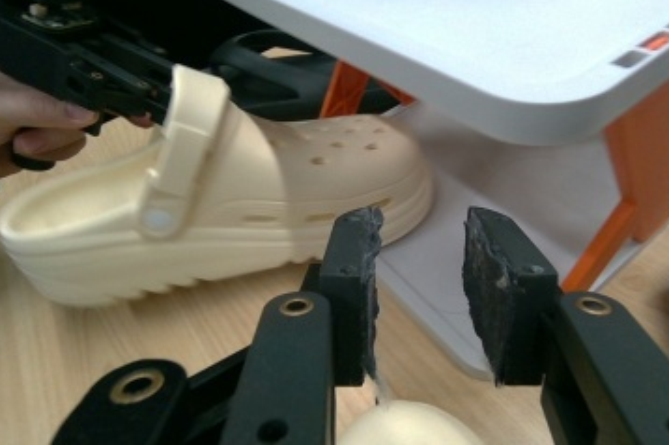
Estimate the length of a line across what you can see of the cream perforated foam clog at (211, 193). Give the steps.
Physical size ≈ 12.3 cm
Edge pixels: (184, 68), (229, 275)
Size in pixels = √((229 - 184)² + (275 - 68)²) = 212 px
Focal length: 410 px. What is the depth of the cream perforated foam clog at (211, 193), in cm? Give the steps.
Depth = focal length · physical size / size in pixels = 410 · 12.3 / 212 = 23.8 cm
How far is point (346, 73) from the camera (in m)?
0.329
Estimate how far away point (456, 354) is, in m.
0.224
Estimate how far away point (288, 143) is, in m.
0.243
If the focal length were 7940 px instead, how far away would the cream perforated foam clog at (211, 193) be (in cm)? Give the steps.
Depth = focal length · physical size / size in pixels = 7940 · 12.3 / 212 = 460.7 cm
